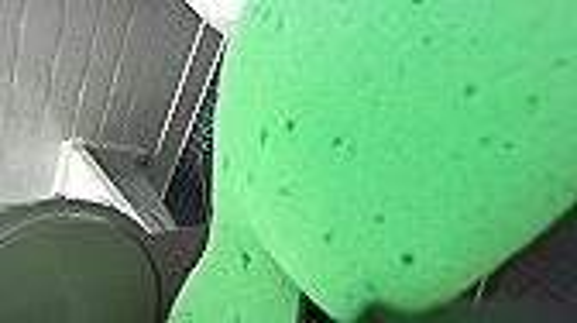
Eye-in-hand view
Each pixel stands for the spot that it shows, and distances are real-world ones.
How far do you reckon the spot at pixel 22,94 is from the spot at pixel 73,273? Best guess: 94.3cm.
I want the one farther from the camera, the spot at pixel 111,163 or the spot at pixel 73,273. Probably the spot at pixel 111,163.
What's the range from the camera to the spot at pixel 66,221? 18.2cm.
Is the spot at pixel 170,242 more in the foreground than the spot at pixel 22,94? Yes
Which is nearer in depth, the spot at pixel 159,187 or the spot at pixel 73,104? The spot at pixel 73,104 is nearer.
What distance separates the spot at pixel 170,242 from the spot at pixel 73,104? Roughly 92.3cm in a straight line.
